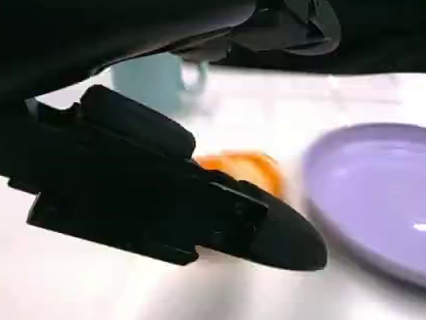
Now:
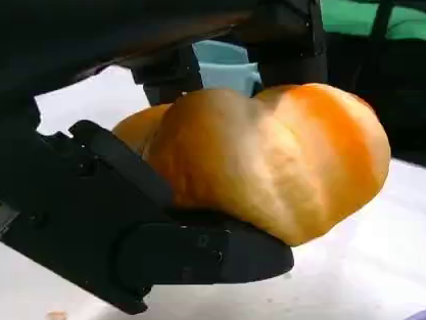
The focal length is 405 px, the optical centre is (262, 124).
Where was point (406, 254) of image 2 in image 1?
[310, 125]
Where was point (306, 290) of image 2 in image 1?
[261, 157]
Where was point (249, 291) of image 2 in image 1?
hidden
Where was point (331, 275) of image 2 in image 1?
[271, 146]
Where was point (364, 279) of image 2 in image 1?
[291, 143]
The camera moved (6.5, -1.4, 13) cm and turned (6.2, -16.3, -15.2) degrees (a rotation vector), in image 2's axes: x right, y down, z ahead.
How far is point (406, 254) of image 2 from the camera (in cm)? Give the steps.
Same point in image 1: (310, 125)
Lens distortion: small
Without the rotation = (310, 125) rotated by (-6.2, 16.3, 15.2) degrees = (426, 200)
Disparity in y = 200 - 254 = -54 px
Pixels from centre = 200 - 124 = 76 px
Depth = (focal length * move down - pixels from centre * move ahead) / disparity = (405 * (-1.4) - 76 * 13) / (-54) = (-567 - 988) / (-54) = -1555 / (-54) = 28.8 cm
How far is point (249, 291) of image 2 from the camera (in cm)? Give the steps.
Same point in image 1: hidden, so can't triangulate
Estimated depth ≈ 22.8 cm
